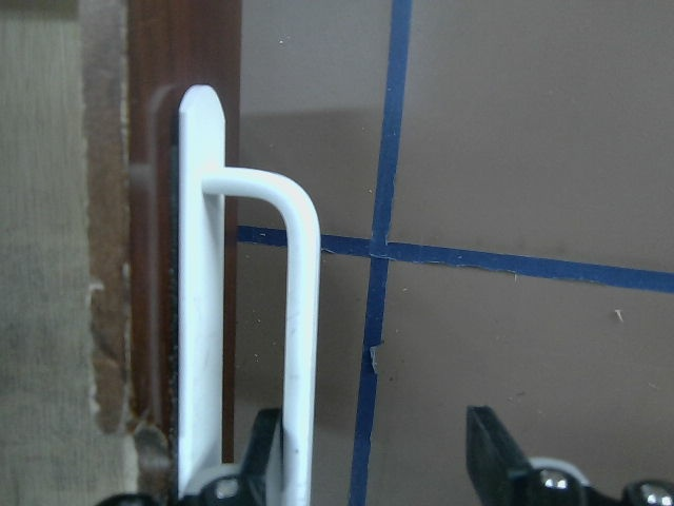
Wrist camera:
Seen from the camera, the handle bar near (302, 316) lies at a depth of 14 centimeters.
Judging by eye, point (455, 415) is 27 centimeters from the camera.
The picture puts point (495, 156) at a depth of 25 centimeters.
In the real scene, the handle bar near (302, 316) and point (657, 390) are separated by 20 centimeters, point to point.
